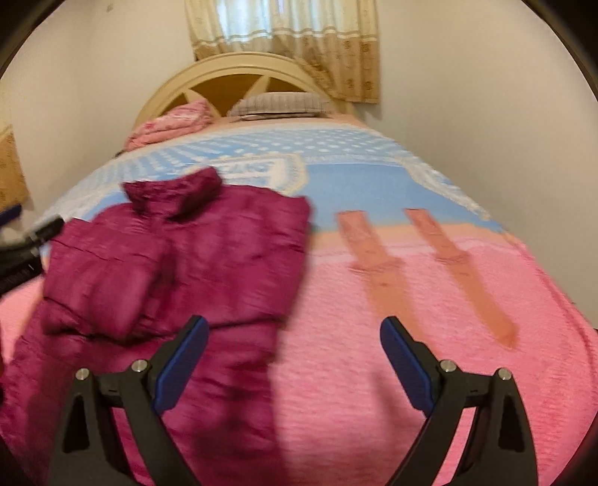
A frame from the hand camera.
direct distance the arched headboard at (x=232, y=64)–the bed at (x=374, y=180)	151 centimetres
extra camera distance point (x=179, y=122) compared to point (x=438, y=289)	87 centimetres
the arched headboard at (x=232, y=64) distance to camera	116 centimetres
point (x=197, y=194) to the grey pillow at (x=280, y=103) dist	121 centimetres
